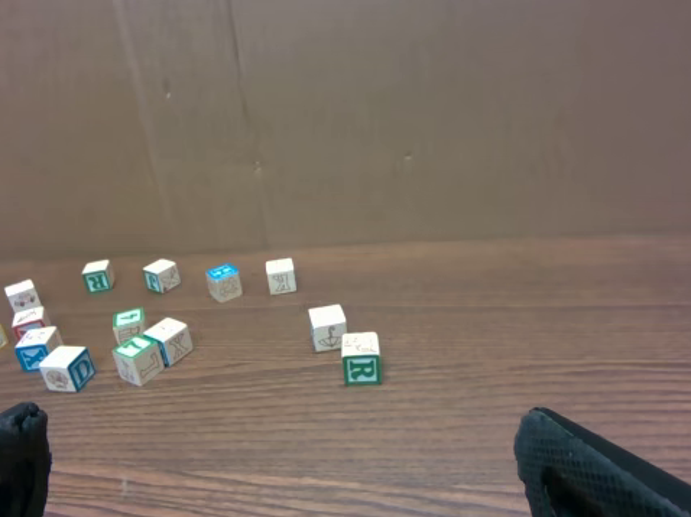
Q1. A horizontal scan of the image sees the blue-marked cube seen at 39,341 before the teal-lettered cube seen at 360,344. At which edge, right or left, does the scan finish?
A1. right

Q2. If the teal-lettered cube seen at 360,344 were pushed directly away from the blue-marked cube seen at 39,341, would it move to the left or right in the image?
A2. right

